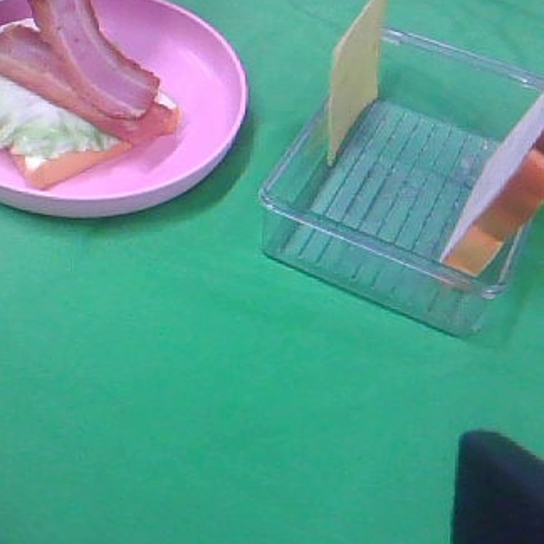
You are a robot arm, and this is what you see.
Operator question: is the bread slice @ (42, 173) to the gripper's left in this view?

Yes.

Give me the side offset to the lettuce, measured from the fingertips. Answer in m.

Maybe 0.098m to the left.

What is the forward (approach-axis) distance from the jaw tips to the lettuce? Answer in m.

That'd be 0.401m.

